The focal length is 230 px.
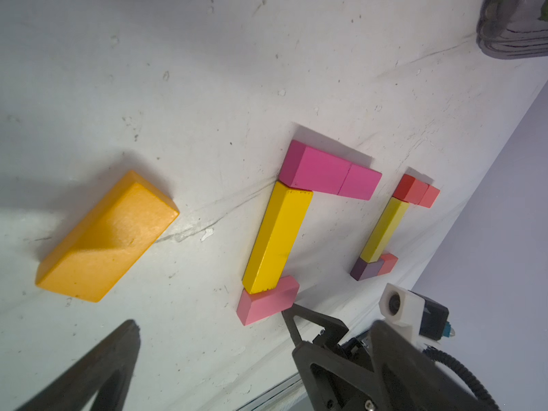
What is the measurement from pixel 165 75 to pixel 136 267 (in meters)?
0.099

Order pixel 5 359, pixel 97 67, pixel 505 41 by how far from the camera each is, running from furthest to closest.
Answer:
pixel 505 41 > pixel 5 359 > pixel 97 67

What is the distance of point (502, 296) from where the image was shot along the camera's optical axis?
1.971ft

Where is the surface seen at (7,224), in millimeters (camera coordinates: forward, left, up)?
(86, 109, -7)

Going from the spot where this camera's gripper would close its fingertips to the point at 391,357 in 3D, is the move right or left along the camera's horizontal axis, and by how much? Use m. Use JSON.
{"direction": "right", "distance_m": 0.048}

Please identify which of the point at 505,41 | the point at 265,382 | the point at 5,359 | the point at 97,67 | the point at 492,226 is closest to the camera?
the point at 97,67

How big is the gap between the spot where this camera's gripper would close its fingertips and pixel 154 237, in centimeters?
6.7

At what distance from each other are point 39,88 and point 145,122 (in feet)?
0.117

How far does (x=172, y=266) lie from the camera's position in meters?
0.145

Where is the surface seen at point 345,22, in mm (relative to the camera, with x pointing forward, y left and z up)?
(144, -43, 105)

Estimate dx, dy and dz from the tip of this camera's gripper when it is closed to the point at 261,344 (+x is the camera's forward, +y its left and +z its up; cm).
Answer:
(17.7, 0.8, -10.3)

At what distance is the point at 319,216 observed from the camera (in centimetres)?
22.4

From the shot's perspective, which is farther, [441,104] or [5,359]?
[441,104]

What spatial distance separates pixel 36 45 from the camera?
0.071 metres

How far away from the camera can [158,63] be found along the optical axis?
9.4 centimetres

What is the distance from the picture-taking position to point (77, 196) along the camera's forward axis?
9.8 centimetres

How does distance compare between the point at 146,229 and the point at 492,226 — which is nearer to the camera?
the point at 146,229

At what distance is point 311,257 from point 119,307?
176mm

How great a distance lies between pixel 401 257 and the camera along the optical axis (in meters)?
0.470

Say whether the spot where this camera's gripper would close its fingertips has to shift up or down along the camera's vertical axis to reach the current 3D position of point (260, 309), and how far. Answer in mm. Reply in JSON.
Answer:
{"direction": "down", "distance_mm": 37}

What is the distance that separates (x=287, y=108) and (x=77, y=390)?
14.9 cm

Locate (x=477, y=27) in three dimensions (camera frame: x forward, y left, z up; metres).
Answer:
(0.246, -0.203, 0.167)

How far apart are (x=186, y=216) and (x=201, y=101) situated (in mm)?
62

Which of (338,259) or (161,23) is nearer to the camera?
(161,23)

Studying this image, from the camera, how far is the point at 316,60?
0.143 metres

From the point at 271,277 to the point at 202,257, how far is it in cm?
6.5

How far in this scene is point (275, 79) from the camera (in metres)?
0.132
